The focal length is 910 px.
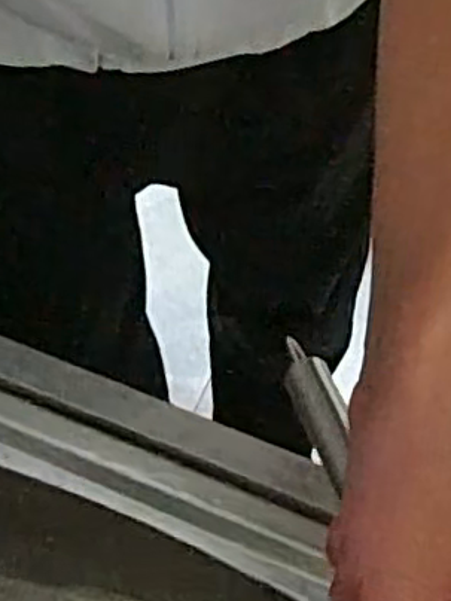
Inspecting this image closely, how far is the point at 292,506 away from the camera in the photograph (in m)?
0.455

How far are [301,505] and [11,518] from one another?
0.760 ft

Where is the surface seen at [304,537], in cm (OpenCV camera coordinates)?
(4.0, 12.0, 44.8)

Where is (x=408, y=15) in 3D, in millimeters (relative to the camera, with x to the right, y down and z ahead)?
(64, -98, 334)

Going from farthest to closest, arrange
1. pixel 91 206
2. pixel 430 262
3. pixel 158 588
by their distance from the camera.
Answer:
pixel 91 206 → pixel 158 588 → pixel 430 262

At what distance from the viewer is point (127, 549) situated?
22.77 inches

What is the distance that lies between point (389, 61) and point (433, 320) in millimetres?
110

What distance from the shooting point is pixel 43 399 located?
1.598 feet

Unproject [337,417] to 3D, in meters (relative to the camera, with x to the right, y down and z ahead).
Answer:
(0.044, 0.046, 0.355)

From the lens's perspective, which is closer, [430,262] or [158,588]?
[430,262]

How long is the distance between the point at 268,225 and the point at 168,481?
0.341 m

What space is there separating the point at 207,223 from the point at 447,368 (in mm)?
517

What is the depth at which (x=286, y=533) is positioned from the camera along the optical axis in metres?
0.452

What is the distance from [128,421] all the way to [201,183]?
12.86 inches

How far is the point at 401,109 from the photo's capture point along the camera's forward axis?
1.080 feet

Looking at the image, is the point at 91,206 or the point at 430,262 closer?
the point at 430,262

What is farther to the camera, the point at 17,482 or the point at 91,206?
the point at 91,206

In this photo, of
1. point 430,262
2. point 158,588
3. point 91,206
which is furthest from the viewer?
point 91,206

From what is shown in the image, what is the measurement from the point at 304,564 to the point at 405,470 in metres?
0.201

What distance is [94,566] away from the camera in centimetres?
57.5

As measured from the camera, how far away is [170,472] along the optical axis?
0.473 meters

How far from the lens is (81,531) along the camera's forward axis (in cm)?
58.8

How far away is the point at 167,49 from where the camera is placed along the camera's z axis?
0.380 meters
